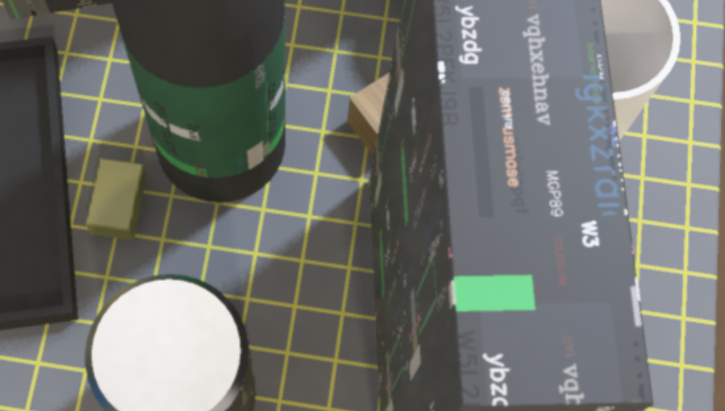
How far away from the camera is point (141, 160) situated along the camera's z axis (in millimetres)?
633

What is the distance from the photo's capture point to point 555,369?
1.068 feet

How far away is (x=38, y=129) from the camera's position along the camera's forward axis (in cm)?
63.2

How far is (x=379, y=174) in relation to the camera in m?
0.568

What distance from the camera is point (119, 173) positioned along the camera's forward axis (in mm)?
609

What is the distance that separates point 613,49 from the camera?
632mm

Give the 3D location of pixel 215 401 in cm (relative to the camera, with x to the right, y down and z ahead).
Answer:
(-6.5, 8.6, 47.9)

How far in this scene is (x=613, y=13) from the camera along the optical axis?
606mm

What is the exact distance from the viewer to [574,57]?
36.1 cm

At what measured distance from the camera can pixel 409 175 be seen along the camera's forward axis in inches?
17.13
